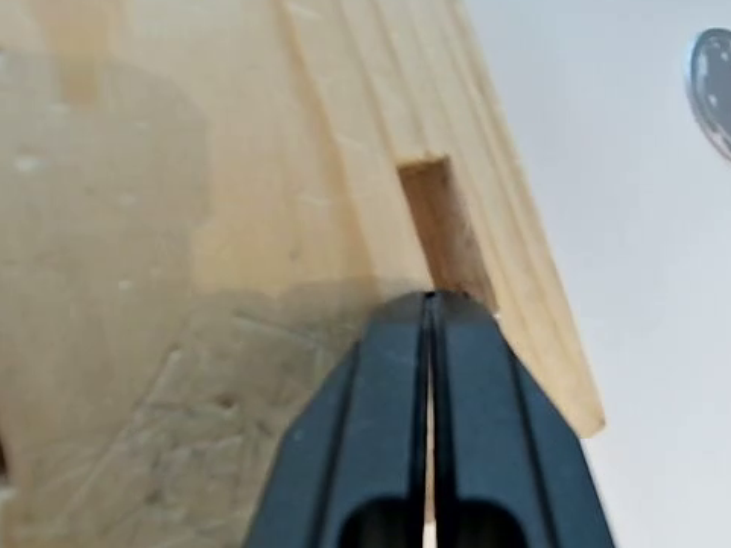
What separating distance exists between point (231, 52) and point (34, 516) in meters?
0.10

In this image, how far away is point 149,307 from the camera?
0.09m

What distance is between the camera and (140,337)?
0.291 feet

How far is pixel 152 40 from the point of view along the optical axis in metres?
0.10

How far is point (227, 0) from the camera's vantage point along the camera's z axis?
0.11 metres

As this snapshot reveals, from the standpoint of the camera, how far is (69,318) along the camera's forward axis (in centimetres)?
8.6

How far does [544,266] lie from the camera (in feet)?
0.41

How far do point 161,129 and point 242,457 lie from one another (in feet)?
0.22

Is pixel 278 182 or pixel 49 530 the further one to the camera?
pixel 278 182

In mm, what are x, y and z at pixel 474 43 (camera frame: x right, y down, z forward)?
(32, -67, 133)

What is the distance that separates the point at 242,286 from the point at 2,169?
0.04 m

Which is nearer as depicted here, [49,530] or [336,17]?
[49,530]

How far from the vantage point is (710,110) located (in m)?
0.18

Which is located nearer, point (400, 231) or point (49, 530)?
point (49, 530)

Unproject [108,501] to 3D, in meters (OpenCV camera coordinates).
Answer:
(-0.044, 0.039, 0.083)

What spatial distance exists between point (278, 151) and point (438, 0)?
69mm

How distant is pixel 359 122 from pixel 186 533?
93 millimetres

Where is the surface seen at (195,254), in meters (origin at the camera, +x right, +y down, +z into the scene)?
(-0.033, -0.004, 0.095)

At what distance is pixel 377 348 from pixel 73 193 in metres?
0.06

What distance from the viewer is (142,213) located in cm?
9.3

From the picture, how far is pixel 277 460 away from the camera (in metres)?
0.06
